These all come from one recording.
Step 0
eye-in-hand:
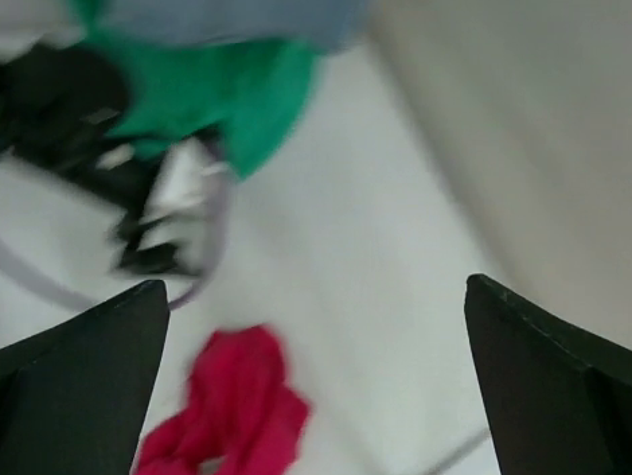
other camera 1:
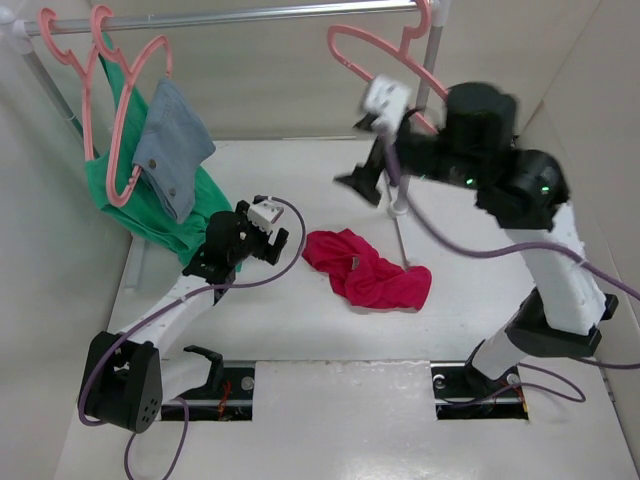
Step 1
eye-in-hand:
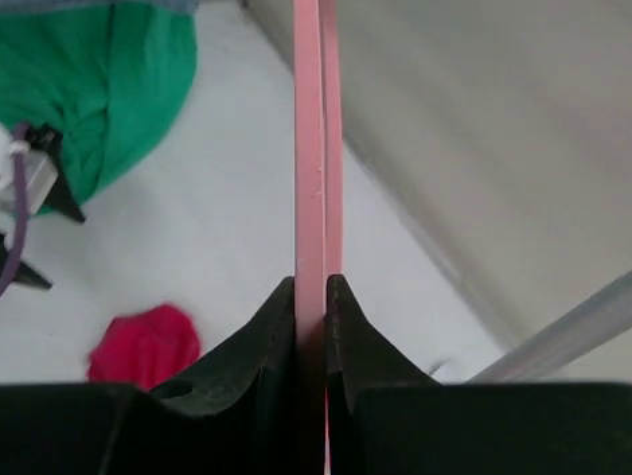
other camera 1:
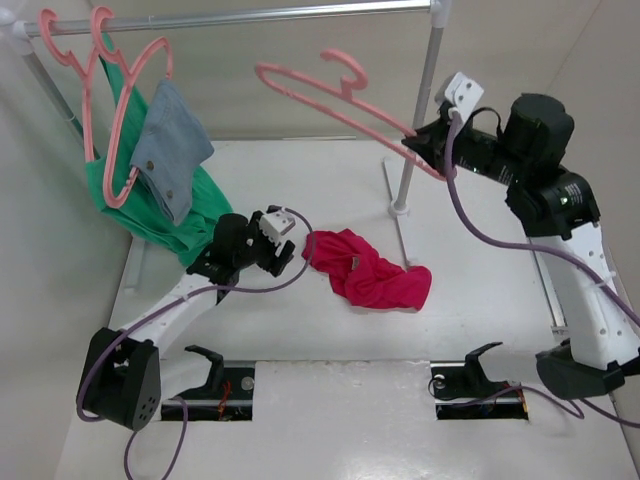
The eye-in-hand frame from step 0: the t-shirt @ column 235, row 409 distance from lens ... 54.9cm
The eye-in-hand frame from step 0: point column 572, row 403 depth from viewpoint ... 8.0cm
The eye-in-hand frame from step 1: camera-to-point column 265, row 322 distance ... 10.8cm
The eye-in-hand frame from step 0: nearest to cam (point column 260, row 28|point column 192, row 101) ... point column 260, row 28
